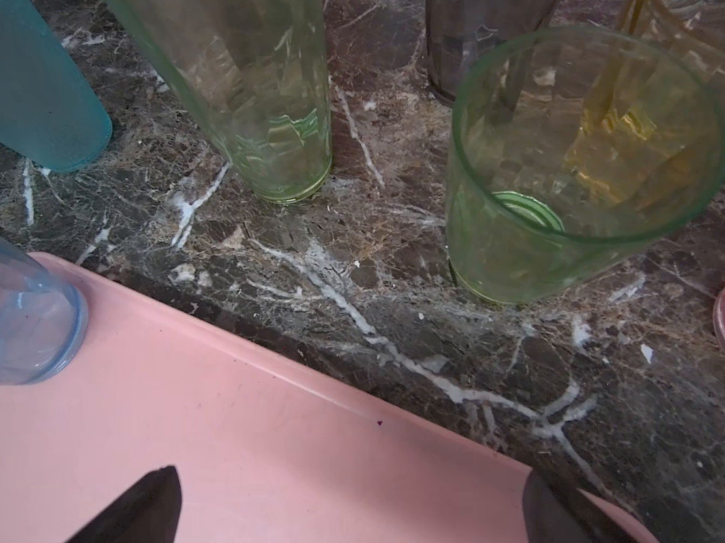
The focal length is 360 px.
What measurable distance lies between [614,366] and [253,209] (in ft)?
0.71

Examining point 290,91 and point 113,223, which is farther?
point 113,223

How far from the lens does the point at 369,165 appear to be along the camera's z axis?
0.24 meters

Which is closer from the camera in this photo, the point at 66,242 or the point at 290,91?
the point at 290,91

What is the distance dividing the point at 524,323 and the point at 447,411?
0.06m

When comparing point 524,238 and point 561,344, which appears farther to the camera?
point 561,344

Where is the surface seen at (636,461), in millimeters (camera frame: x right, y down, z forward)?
(124, 81, 166)

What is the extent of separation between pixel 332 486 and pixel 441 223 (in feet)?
0.47

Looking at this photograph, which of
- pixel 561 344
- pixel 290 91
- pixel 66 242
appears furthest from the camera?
pixel 66 242

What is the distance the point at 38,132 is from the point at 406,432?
0.28 m

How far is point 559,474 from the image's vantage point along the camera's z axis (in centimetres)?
16.6

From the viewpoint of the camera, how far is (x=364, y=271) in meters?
0.21

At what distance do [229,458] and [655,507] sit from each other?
0.20 meters

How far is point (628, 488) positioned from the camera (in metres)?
0.16

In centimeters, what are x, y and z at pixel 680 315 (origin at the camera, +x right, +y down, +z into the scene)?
(16.0, 2.1, 18.8)

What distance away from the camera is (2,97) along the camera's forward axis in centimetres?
19.7

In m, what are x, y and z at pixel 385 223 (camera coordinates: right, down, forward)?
(0.013, -0.026, 0.219)

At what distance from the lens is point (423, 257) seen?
0.21 meters

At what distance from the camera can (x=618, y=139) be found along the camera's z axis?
0.15 metres

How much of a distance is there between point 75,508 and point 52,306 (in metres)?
0.10

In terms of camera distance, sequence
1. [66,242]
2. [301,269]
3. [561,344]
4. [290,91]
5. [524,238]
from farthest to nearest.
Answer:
[66,242] > [301,269] > [561,344] > [290,91] > [524,238]

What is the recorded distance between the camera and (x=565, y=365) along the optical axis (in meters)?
0.18

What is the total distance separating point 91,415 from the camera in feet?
0.61
